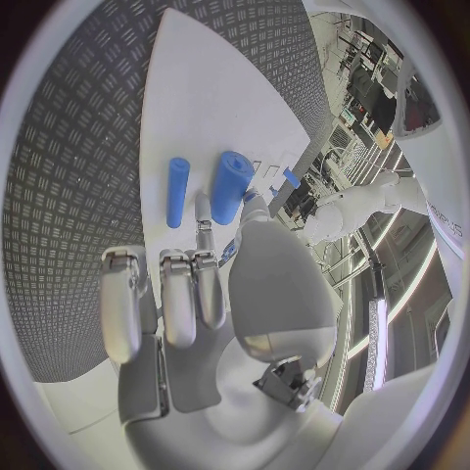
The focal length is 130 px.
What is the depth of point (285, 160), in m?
0.247
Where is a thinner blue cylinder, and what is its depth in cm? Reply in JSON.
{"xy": [177, 191], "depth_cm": 8.8}
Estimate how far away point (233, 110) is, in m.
0.090
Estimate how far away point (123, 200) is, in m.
0.077
